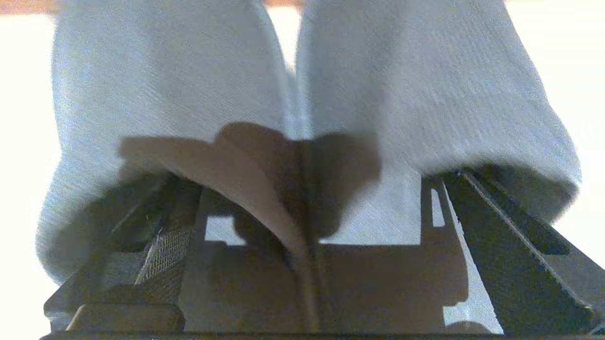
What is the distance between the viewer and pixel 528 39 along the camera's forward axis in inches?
6.95

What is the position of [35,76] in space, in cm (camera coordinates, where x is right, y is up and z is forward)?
(-12.6, 4.4, 14.3)

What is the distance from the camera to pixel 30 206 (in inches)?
5.17

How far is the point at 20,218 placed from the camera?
0.424 ft

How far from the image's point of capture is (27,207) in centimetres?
13.1

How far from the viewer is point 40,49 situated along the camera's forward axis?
148 millimetres

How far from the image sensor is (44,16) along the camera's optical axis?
0.153m

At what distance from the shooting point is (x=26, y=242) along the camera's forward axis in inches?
5.02

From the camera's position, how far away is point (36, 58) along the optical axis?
14.6 cm

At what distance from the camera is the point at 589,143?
0.542 feet
